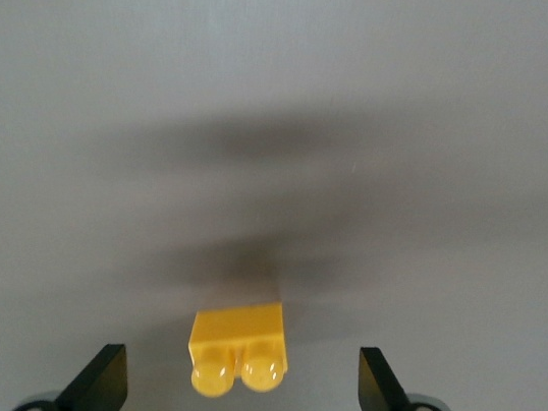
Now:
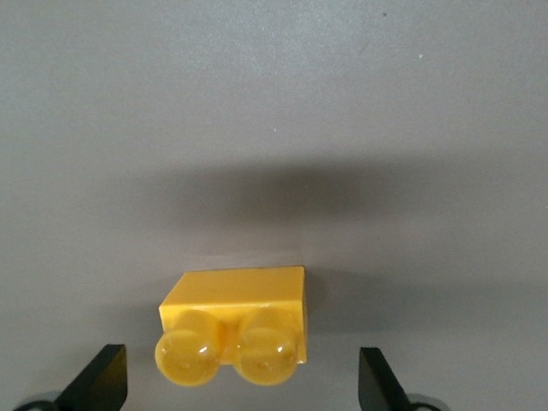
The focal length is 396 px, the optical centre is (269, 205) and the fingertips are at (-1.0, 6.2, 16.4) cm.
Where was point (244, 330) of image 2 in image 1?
[247, 357]
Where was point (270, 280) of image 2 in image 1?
[259, 317]
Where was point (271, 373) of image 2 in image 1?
[268, 382]
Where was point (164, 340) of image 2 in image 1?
[197, 369]
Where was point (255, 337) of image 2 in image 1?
[255, 361]
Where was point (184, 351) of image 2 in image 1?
[211, 374]
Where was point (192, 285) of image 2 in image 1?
[206, 323]
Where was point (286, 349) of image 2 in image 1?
[276, 366]
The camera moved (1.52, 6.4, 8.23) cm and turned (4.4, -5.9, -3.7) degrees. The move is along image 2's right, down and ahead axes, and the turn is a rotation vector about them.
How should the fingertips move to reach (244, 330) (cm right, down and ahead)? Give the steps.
Same point in image 1: (247, 357)
Lens distortion: small
Without the rotation = (247, 357) rotated by (-4.4, 5.9, 3.7) degrees = (277, 392)
Disparity in y = 392 - 330 = 62 px
Pixels from centre = 392 - 205 = 187 px
Depth = (focal length * move down - pixels from centre * move ahead) / disparity = (396 * 6.4 - 187 * 8.23) / 62 = (2534.4 - 1539.01) / 62 = 995.39 / 62 = 16.1 cm
Right of the camera = (x - centre x) * depth / focal length = (244 - 269) * 16.1 / 396 = -1.0 cm
Down from the camera = (y - centre y) * depth / focal length = (330 - 205) * 16.1 / 396 = 5.1 cm
Offset = (right, down, depth) - fingertips = (-1.0, 5.1, 16.1) - (-1.0, 6.2, 16.4) = (0.0, -1.1, -0.3) cm
Would the fingertips close on that exact spot? maybe
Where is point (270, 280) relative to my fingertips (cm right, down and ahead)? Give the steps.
Same point in image 1: (259, 317)
Lens distortion: small
Without the rotation = (259, 317) rotated by (-4.4, 5.9, 3.7) degrees = (292, 351)
Disparity in y = 351 - 280 = 71 px
Pixels from centre = 351 - 205 = 146 px
Depth = (focal length * move down - pixels from centre * move ahead) / disparity = (396 * 6.4 - 146 * 8.23) / 71 = (2534.4 - 1201.58) / 71 = 1332.82 / 71 = 18.8 cm
Right of the camera = (x - centre x) * depth / focal length = (270 - 269) * 18.8 / 396 = 0.0 cm
Down from the camera = (y - centre y) * depth / focal length = (280 - 205) * 18.8 / 396 = 3.6 cm
Offset = (right, down, depth) - fingertips = (0.0, 3.6, 18.8) - (-1.0, 6.2, 16.4) = (1.0, -2.6, 2.4) cm
Would the fingertips close on that exact spot? no
